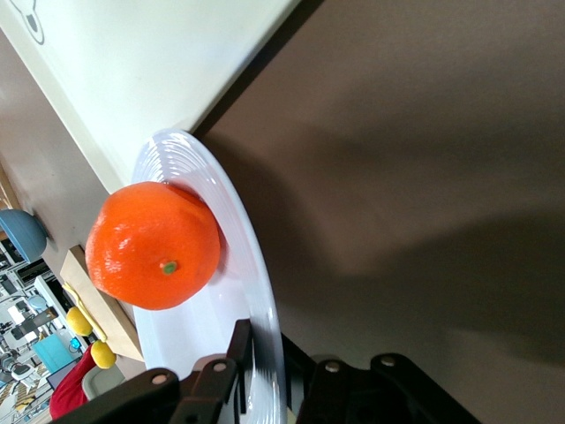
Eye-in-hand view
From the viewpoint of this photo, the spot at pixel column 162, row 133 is 18 centimetres away.
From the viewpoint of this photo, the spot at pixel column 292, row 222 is 18 centimetres away.
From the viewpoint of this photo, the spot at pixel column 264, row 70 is 15 centimetres away.
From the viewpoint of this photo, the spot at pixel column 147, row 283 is 17 centimetres away.
